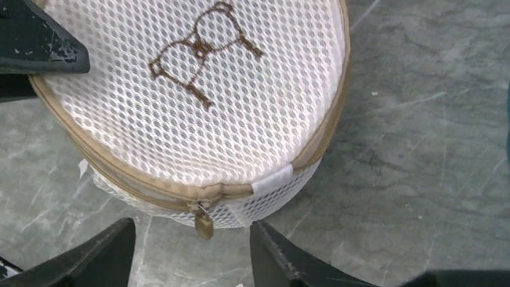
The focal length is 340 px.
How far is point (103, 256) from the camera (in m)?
0.10
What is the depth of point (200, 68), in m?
0.18
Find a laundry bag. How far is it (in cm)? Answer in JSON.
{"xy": [198, 114], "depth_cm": 17.4}
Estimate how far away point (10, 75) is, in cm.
18.1
